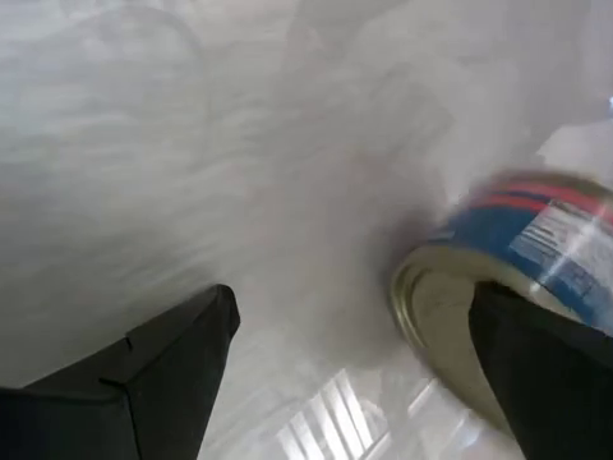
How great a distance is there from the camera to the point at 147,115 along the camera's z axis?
8.6 centimetres

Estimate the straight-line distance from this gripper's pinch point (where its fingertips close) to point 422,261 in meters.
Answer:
0.03

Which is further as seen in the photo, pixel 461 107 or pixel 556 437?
pixel 461 107

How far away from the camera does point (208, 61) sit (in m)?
0.09

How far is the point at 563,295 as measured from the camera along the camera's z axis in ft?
0.31

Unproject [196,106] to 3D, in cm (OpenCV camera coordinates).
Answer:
(-2.4, -2.7, 9.2)

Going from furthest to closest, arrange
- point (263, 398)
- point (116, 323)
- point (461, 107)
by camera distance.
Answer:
point (461, 107) → point (263, 398) → point (116, 323)

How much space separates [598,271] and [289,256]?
0.247 ft

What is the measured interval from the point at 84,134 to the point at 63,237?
20 millimetres

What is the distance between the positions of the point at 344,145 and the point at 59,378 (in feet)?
0.29

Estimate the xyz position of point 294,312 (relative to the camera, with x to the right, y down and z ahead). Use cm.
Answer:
(-0.3, 2.3, 11.6)

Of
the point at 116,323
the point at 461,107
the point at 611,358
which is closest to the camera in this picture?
the point at 611,358

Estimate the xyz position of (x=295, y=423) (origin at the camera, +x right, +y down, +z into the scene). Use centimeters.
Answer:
(-0.3, 5.7, 12.2)

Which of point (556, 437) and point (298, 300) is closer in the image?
point (556, 437)

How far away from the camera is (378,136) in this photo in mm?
126

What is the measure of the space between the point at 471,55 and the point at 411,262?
0.09 metres

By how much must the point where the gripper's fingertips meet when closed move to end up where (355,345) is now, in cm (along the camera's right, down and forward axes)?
(0.5, 1.7, 2.3)

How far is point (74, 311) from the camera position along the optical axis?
83 millimetres

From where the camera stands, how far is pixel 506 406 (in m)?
0.09

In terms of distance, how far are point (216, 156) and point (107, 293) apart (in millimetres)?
38

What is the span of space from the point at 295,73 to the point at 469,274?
69mm

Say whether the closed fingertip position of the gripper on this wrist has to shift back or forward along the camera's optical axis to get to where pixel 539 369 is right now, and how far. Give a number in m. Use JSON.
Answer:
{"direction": "back", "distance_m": 0.033}

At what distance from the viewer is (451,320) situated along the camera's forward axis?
0.12 metres

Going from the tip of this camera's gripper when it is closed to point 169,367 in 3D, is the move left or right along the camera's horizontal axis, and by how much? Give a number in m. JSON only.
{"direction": "left", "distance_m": 0.034}

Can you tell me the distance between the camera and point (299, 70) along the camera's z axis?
10.6 cm

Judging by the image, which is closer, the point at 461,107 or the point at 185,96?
the point at 185,96

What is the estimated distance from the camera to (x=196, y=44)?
0.295 feet
